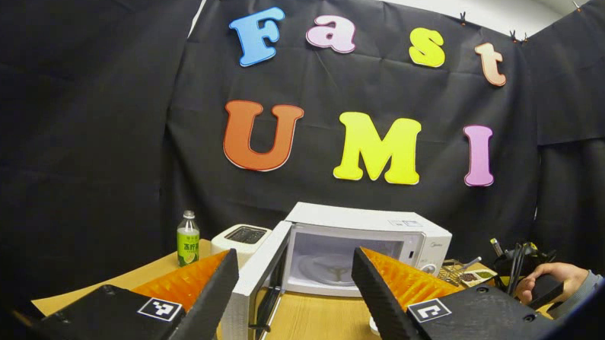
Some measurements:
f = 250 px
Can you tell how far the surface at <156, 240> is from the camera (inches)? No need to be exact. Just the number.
35
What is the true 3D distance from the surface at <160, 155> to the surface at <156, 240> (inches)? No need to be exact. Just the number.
17
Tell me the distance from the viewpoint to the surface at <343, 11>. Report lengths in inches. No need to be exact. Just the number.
36
